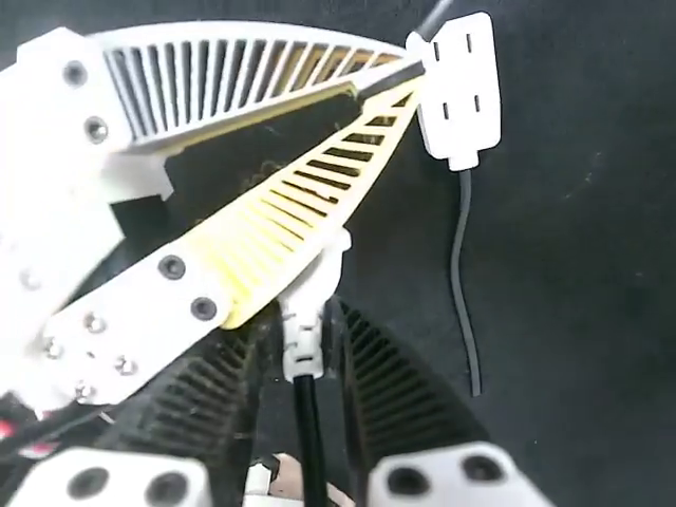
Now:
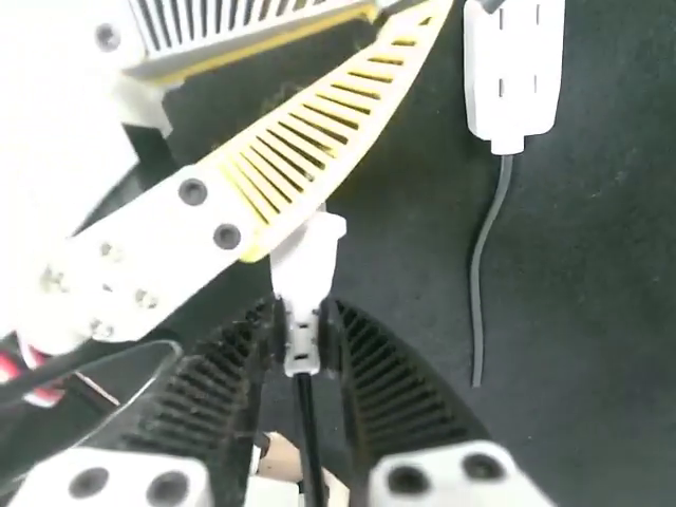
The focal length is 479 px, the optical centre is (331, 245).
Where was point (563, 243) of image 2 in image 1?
[539, 246]
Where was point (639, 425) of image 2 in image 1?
[645, 420]
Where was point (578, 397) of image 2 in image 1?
[578, 396]
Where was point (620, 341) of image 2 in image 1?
[611, 337]
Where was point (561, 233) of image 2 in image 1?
[536, 237]
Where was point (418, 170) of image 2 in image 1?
[392, 189]
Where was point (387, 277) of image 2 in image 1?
[375, 292]
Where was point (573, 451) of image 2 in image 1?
[581, 451]
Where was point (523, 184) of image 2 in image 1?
[492, 193]
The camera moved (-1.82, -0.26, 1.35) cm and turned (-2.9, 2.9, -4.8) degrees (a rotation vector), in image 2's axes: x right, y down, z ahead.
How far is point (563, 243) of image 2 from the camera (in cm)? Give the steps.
Match in image 1: (539, 246)
Lens distortion: small
With the camera's turn undone = (539, 246) rotated by (2.9, -2.9, 4.8) degrees = (511, 238)
Shift in x = 511 − 563 = -52 px
Pixels from centre = 511 − 331 = 180 px
Depth = (focal length × move right − pixels from centre × move ahead) ÷ shift = (479 × (-1.82) − 180 × 1.35) ÷ (-52) = (-871.78 − 243) ÷ (-52) = -1114.78 ÷ (-52) = 21.4 cm
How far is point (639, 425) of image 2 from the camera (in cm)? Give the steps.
Match in image 1: (645, 420)
Lens distortion: small
With the camera's turn undone = (645, 420) rotated by (2.9, -2.9, 4.8) degrees = (592, 412)
Shift in x = 592 − 639 = -47 px
Pixels from centre = 592 − 331 = 261 px
Depth = (focal length × move right − pixels from centre × move ahead) ÷ shift = (479 × (-1.82) − 261 × 1.35) ÷ (-47) = (-871.78 − 352.35) ÷ (-47) = -1224.13 ÷ (-47) = 26.0 cm
